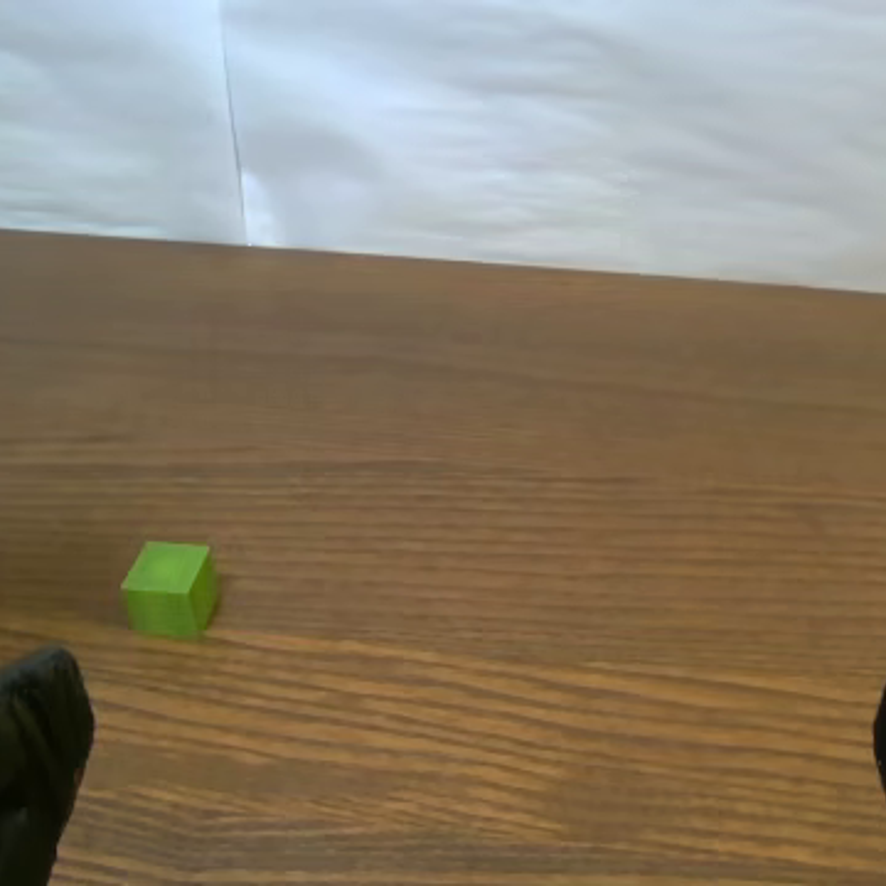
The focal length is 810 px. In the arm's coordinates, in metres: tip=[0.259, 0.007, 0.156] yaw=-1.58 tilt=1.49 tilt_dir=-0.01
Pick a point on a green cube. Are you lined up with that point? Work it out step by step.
Green cube: at (168, 591)
Spot straight below the gripper: below the image
Gap right in the image: about -0.117 m
Gap up in the image: about 0.161 m
Image right, in the arm's axes = (cos(yaw), sin(yaw)) = (cos(-1.58), sin(-1.58)) = (-0.009, -1.000)
Image up, in the arm's axes = (-sin(yaw), cos(yaw)) = (1.000, -0.009)
Move = gap right * image right + gap up * image up = -0.117 * (-0.009, -1.000) + 0.161 * (1.000, -0.009) = (0.162, 0.116) m
Target = tip + move = (0.259, 0.007) + (0.162, 0.116) = (0.421, 0.123) m
Length of the move = sqrt(0.162^2 + 0.116^2) = 0.199 m
Lined up (within 0.02 m)? 0.199 >= 0.02, so no
